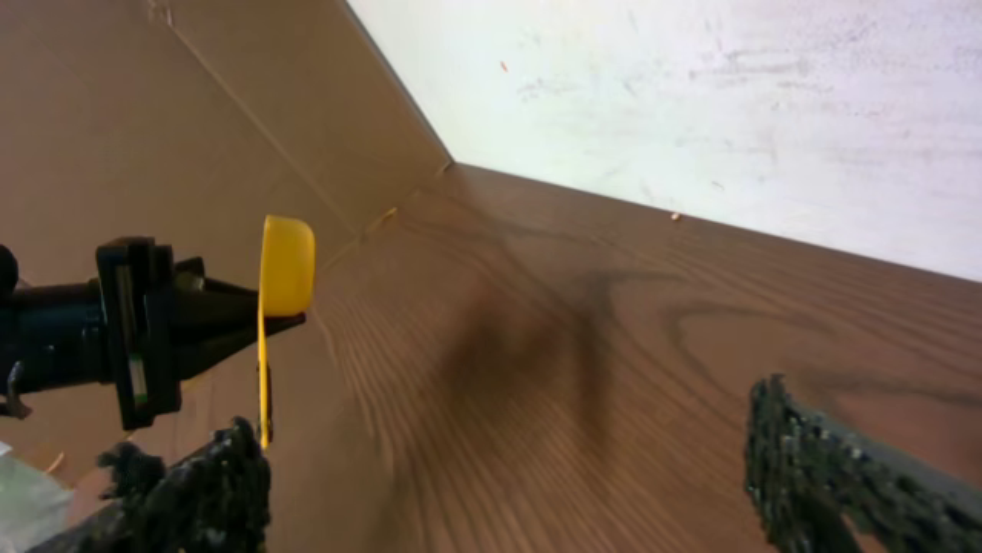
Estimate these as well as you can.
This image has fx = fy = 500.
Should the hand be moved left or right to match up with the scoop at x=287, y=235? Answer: left
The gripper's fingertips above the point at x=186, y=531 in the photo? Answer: yes
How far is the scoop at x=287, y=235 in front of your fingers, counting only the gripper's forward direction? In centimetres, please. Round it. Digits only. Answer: 21
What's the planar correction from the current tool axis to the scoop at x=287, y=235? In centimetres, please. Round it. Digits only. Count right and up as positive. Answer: -12, -3
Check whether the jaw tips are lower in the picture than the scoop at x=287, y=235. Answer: yes
